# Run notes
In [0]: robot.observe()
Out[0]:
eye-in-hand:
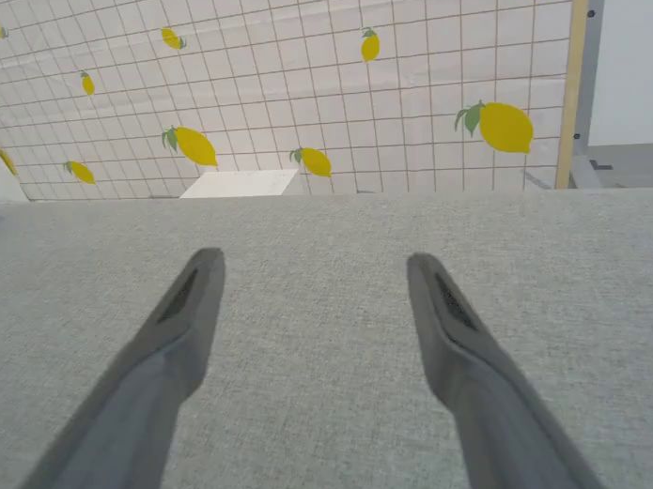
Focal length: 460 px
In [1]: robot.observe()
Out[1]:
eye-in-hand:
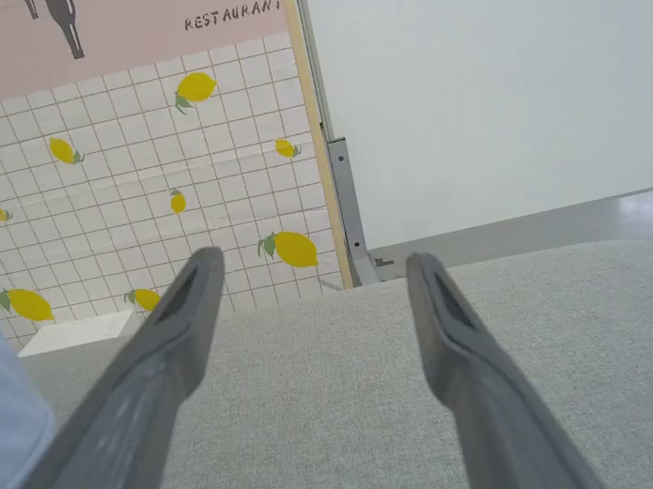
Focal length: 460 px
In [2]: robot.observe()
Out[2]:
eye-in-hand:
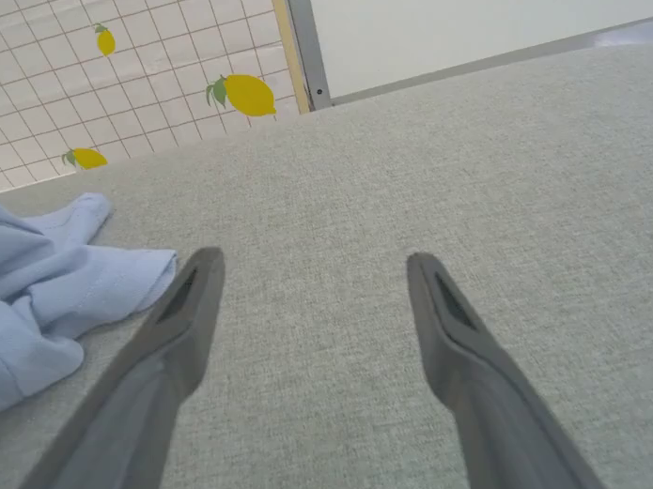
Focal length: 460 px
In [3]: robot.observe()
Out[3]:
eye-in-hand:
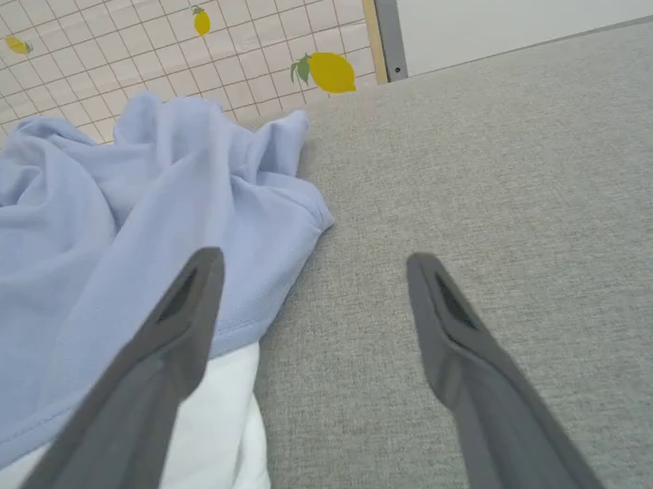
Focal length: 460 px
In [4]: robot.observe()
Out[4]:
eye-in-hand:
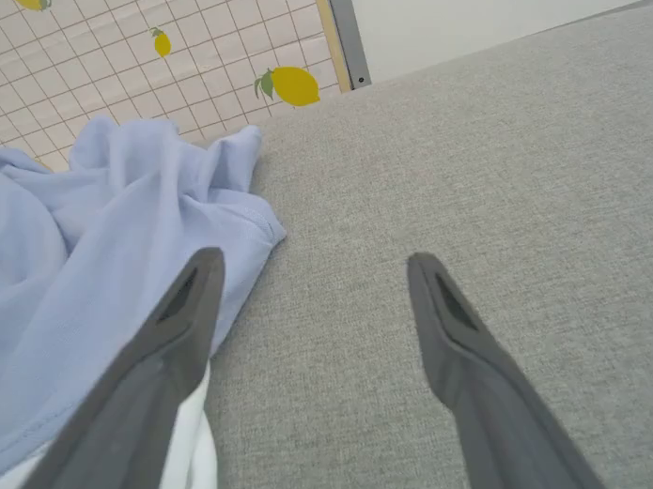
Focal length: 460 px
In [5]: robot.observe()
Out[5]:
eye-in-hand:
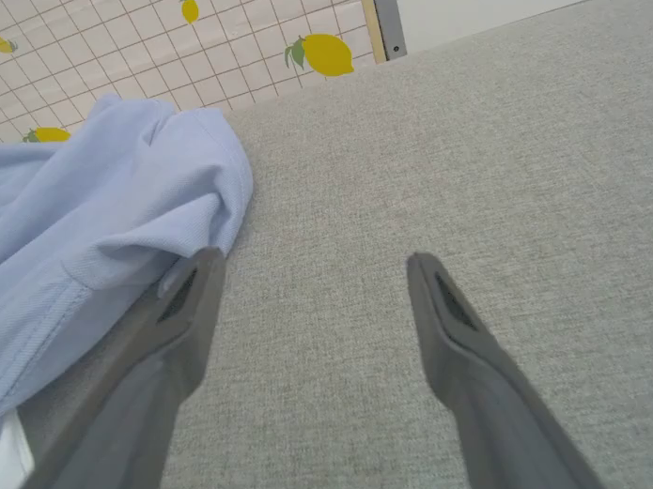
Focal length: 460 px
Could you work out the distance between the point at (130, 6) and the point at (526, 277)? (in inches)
Approx. 32.5 inches
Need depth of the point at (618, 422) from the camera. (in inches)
Approx. 5.2 inches
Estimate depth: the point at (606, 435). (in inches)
Approx. 5.1 inches
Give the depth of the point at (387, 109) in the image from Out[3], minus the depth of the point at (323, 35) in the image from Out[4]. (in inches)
-18.2 inches
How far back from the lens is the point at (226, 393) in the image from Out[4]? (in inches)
Approx. 7.2 inches
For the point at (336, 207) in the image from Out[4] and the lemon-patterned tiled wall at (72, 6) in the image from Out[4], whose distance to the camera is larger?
The lemon-patterned tiled wall at (72, 6) in the image from Out[4]
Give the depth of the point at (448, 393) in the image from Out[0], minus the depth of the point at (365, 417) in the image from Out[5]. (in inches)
-2.5 inches
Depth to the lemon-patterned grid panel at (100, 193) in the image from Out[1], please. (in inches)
Approx. 34.2 inches
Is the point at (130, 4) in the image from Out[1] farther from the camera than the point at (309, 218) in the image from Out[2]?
Yes
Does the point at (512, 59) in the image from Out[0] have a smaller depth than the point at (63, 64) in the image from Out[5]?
Yes
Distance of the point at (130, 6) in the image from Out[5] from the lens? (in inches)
Approx. 29.5 inches
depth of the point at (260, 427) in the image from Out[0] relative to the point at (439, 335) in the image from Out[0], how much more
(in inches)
Approx. 3.4 inches
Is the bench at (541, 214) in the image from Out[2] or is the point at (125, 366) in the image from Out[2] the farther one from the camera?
The bench at (541, 214) in the image from Out[2]
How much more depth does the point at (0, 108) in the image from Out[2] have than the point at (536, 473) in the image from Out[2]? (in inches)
Approx. 27.6 inches
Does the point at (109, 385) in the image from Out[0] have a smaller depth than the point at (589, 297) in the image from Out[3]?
Yes
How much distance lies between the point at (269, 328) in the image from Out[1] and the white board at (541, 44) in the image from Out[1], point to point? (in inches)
Approx. 35.3 inches
